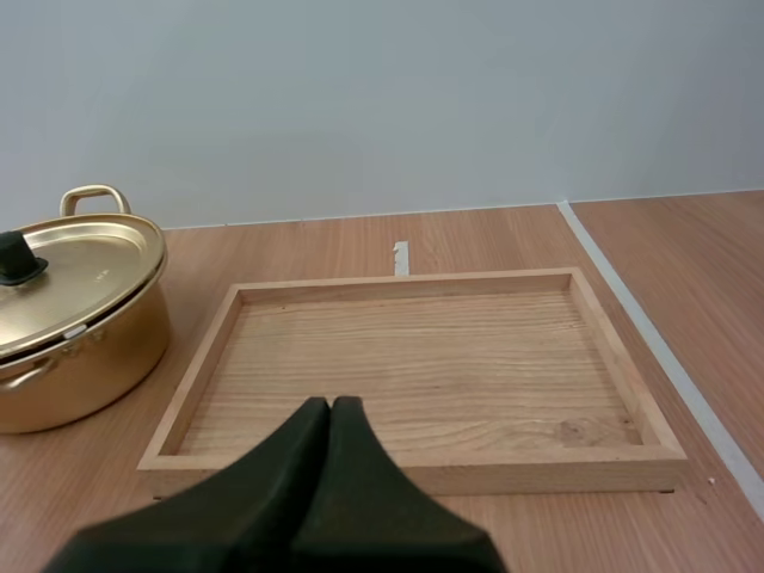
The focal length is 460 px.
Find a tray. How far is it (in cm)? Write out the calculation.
Position in the image: (418, 371)
Opposite edges: (176, 389), (642, 379)
Size in the image = sqrt((642 - 176)^2 + (389 - 379)^2) = 466 px
True size: about 25.9 cm
Distance = focal length * true size / size in the image = 460 * 25.9 / 466 = 25.6 cm
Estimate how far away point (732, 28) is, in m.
0.37
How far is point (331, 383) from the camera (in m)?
0.28
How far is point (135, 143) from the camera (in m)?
0.44
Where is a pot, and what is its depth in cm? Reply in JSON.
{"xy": [72, 324], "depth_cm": 24.1}
